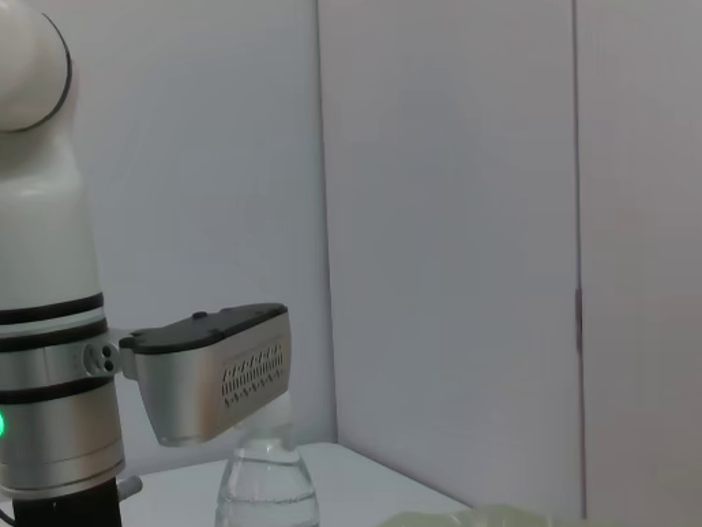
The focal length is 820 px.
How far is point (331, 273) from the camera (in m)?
0.983
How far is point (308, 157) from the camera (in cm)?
98.2
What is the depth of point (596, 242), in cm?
60.7
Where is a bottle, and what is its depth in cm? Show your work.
Position in the image: (267, 524)
Edge pixels: (218, 496), (315, 496)
Apparent size = 315 - 218 = 97 px
Real size ≈ 5.3 cm
Depth = focal length · real size / apparent size = 820 · 5.3 / 97 = 44.8 cm
